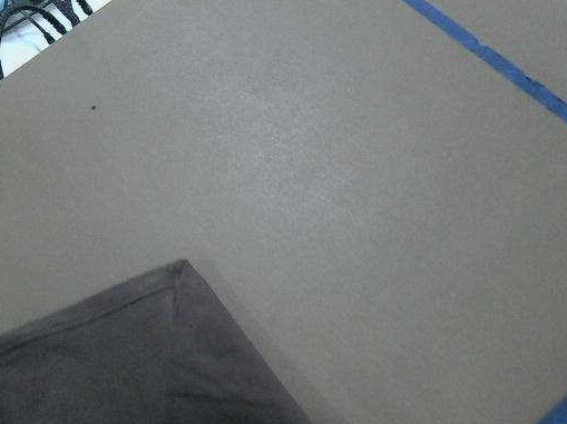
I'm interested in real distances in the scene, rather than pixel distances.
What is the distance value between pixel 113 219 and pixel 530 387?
249mm

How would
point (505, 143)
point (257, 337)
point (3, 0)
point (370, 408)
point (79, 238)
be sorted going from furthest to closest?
point (3, 0) > point (79, 238) > point (505, 143) > point (257, 337) > point (370, 408)

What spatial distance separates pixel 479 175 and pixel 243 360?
0.165 m

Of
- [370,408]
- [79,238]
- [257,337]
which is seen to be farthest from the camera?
[79,238]

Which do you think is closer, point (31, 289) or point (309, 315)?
point (309, 315)

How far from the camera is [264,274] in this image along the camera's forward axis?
0.950ft

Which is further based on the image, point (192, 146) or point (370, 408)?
point (192, 146)

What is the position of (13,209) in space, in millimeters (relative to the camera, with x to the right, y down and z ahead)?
(-179, -1, 338)

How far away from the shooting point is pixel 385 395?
0.252 metres

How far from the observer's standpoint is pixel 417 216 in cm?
28.8

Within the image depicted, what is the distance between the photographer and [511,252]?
10.66 inches

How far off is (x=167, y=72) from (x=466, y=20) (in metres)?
0.203

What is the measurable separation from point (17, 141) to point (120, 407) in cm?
20.6

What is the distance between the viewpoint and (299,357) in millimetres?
267

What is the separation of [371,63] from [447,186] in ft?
0.325

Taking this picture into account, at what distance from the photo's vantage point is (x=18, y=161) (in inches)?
13.97

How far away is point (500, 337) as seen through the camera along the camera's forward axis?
254 mm

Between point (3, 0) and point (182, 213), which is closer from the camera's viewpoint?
point (182, 213)

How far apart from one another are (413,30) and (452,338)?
7.89 inches

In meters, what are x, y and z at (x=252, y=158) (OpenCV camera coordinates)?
(-0.020, -0.033, 0.322)

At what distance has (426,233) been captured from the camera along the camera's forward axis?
28.3 cm

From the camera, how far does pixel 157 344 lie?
0.282m

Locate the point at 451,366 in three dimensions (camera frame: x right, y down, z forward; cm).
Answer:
(8.2, 7.6, 25.2)
